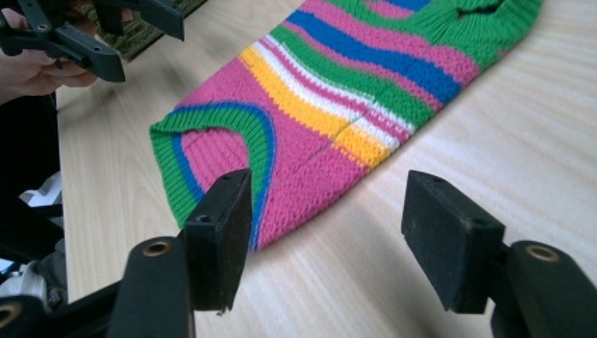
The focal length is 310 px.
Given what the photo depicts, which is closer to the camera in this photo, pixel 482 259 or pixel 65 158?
pixel 482 259

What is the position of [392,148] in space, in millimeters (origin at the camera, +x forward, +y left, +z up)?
(154, -48, 11)

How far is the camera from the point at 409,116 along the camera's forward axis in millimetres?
156

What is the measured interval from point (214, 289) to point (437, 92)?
141 millimetres

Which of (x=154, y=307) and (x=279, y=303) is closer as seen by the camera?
(x=154, y=307)

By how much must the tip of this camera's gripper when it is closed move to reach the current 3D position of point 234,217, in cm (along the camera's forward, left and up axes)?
(-3.4, 2.5, -0.4)

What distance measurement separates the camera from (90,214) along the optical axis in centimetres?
23.6

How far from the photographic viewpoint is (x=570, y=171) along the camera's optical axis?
0.12m

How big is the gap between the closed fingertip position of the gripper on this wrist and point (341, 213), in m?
0.05

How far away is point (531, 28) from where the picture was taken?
163 mm

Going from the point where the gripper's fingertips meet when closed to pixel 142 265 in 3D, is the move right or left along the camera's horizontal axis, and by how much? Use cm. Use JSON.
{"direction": "left", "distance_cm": 3.9}

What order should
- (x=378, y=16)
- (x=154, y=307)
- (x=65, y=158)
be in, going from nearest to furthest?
(x=154, y=307) → (x=378, y=16) → (x=65, y=158)

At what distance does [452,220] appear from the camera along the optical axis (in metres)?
0.07

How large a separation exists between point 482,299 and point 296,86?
164 millimetres

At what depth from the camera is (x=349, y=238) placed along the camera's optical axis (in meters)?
0.14

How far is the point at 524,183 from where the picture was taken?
12.7 cm

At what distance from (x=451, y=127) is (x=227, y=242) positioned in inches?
5.12

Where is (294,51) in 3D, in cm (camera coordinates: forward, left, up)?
(22.6, 0.2, 8.8)

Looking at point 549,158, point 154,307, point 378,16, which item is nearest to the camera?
point 154,307

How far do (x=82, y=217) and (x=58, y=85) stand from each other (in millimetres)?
141

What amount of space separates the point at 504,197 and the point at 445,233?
7.2 cm

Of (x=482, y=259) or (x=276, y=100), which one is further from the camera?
(x=276, y=100)

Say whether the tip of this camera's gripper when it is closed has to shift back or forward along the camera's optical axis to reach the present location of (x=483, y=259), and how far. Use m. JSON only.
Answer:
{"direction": "back", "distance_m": 0.044}

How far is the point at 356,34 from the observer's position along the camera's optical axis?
0.20 metres

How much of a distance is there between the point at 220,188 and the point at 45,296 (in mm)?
358

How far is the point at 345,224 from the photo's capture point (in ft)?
0.49

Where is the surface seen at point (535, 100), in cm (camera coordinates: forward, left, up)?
(14.3, -11.2, 3.3)
